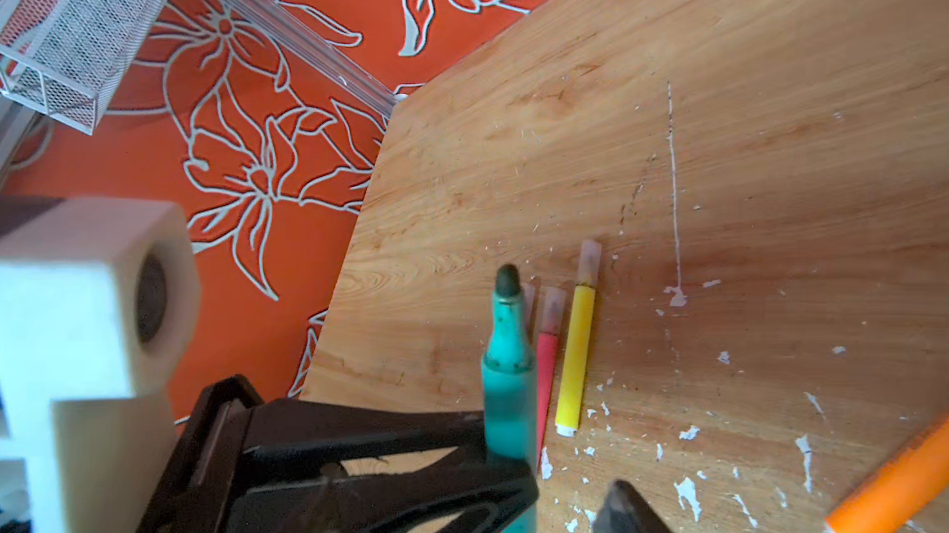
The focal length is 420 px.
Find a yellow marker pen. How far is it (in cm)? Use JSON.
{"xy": [592, 251], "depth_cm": 32.1}
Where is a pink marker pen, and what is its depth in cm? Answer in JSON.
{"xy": [550, 295], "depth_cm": 33.4}
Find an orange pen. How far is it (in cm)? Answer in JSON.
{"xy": [883, 508], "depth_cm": 16.7}
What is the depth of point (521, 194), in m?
0.424
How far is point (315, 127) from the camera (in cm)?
74.5
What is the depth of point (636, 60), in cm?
37.1
